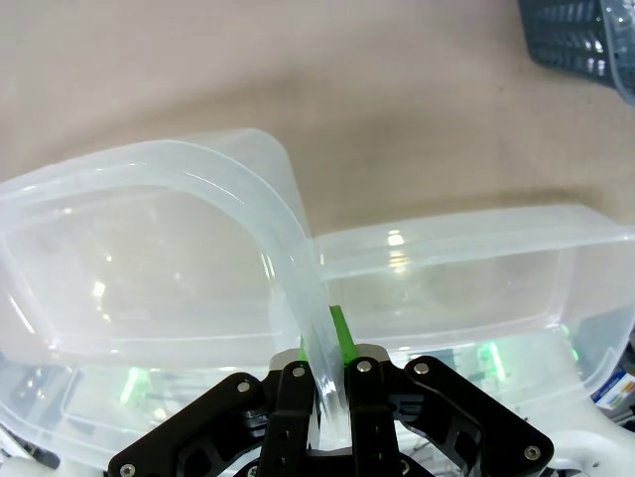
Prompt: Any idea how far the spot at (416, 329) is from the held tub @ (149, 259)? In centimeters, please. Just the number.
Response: 29

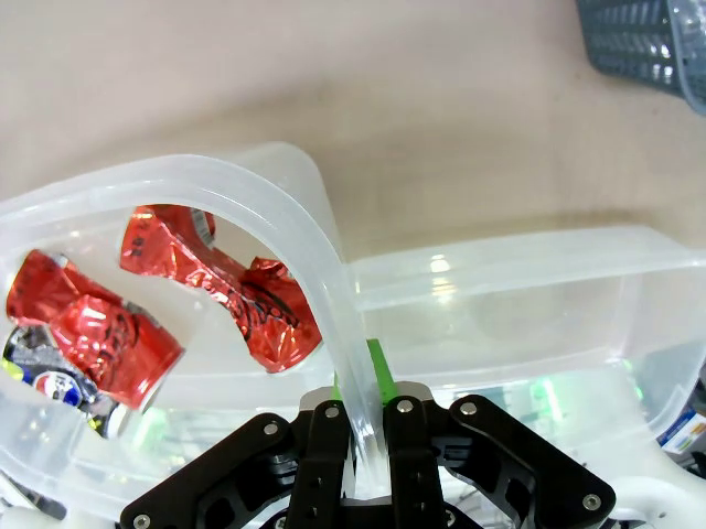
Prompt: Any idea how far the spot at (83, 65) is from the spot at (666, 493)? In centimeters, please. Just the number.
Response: 74

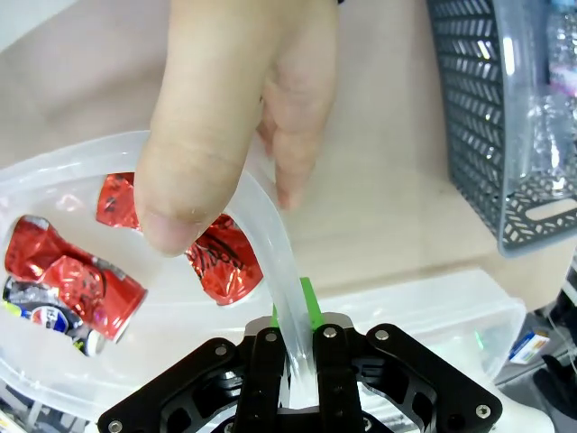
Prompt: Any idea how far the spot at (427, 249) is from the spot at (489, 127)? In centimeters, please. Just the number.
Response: 20

